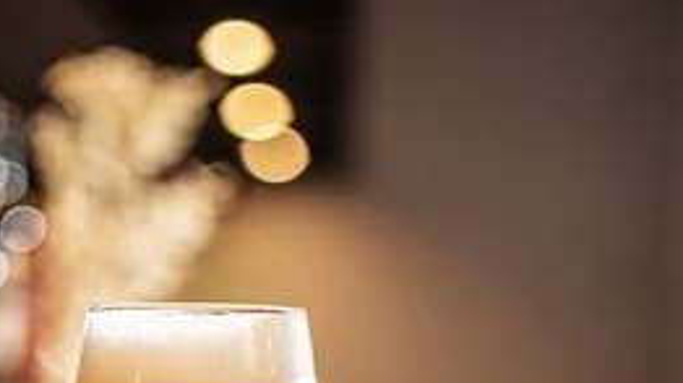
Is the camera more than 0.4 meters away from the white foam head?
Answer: yes
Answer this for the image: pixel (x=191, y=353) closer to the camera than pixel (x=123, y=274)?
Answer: yes
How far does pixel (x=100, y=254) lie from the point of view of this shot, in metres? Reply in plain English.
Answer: From where the picture was taken, pixel (x=100, y=254) is about 1.61 meters away.
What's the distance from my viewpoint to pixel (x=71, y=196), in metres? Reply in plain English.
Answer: The camera depth at pixel (x=71, y=196) is 1.60 meters.
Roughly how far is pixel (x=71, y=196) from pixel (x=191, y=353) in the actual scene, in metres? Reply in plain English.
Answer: The straight-line distance between pixel (x=71, y=196) and pixel (x=191, y=353) is 0.67 meters.
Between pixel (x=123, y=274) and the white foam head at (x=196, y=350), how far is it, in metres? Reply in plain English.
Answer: A string stretched from the white foam head at (x=196, y=350) to pixel (x=123, y=274) would measure 0.68 meters.
